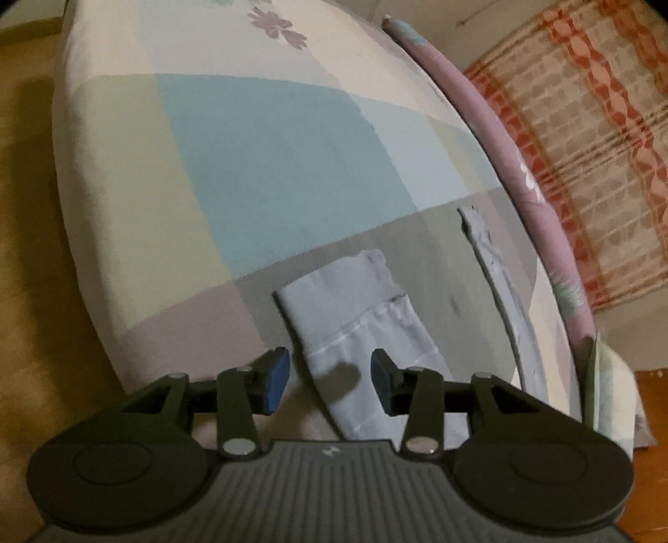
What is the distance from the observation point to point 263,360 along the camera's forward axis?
0.419ft

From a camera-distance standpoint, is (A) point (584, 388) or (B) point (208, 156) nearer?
(B) point (208, 156)

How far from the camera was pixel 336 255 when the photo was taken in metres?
0.210

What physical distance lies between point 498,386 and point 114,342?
0.149 metres

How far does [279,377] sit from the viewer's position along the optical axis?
12.3 cm

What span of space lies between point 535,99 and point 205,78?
2.502m

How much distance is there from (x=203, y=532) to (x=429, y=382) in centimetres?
8.2

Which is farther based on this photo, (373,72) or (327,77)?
(373,72)

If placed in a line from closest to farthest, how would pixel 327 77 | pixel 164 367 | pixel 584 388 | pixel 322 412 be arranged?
1. pixel 164 367
2. pixel 322 412
3. pixel 327 77
4. pixel 584 388

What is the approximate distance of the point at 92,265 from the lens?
0.111 metres

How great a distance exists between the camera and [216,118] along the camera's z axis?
0.186m

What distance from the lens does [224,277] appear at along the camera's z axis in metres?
0.153

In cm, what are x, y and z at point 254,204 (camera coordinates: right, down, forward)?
(-4.6, -4.7, 18.1)

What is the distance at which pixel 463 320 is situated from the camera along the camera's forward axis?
0.960ft

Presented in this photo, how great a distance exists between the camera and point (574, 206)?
1786 mm

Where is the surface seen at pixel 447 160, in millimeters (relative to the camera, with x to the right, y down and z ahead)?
(194, -203, 469)

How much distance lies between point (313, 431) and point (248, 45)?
34.8 centimetres

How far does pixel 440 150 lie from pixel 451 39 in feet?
7.250

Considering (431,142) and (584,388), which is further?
(584,388)

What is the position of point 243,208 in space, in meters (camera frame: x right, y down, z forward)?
(-0.052, -0.044, 0.175)

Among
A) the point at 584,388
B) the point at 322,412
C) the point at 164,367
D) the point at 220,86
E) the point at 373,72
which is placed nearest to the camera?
the point at 164,367

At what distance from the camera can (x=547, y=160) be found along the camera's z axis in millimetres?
1796

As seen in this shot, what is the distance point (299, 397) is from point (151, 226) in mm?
116
